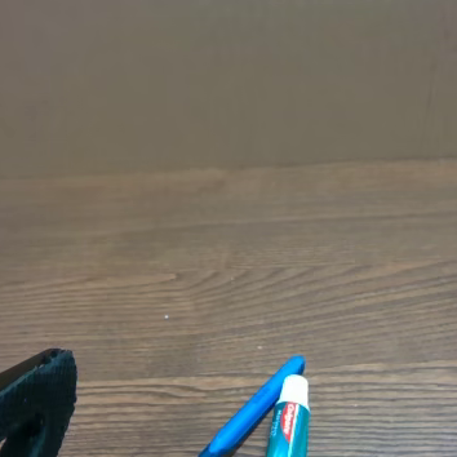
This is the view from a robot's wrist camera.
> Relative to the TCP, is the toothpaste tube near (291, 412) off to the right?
Yes
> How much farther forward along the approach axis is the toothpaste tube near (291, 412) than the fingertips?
10.0 centimeters
